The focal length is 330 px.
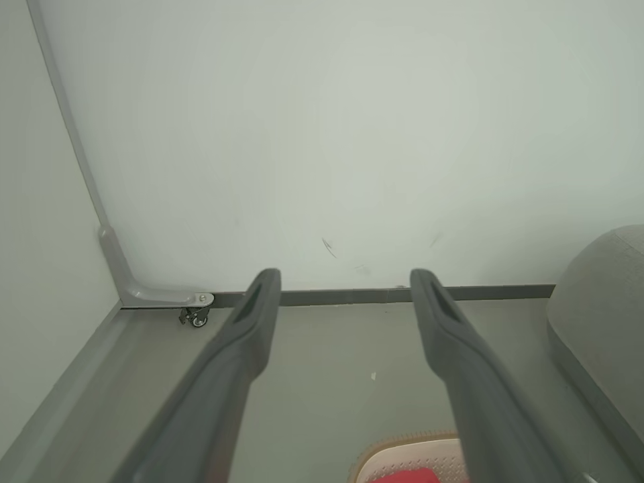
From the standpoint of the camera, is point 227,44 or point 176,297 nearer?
point 227,44

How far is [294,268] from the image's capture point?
0.792 metres

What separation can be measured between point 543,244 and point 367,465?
68.3 cm

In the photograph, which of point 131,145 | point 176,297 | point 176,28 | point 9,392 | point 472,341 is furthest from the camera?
point 176,297

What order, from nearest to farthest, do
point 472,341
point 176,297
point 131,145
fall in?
1. point 472,341
2. point 131,145
3. point 176,297

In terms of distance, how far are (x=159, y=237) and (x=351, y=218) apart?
0.430m

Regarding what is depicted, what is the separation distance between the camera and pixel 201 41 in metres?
0.586

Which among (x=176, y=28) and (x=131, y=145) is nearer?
(x=176, y=28)

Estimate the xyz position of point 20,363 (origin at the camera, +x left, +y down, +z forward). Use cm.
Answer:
(46.6, 18.9, 51.3)

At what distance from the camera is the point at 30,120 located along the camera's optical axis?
1.804 ft

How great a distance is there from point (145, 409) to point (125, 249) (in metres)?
0.356

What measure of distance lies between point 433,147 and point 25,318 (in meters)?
0.775

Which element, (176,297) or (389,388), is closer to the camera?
(389,388)

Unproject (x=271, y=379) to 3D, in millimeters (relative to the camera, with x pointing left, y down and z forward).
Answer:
(100, 275, 646)

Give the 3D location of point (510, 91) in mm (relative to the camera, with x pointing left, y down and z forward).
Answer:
(-364, -292, 603)

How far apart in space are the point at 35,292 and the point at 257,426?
42.8cm

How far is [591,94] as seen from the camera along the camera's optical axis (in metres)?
0.595

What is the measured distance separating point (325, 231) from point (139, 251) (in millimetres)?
422

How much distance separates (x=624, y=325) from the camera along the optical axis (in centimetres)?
44.1

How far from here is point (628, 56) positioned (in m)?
0.557

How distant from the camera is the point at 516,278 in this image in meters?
0.807

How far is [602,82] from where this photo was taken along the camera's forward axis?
1.911 ft

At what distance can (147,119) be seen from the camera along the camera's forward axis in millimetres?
644
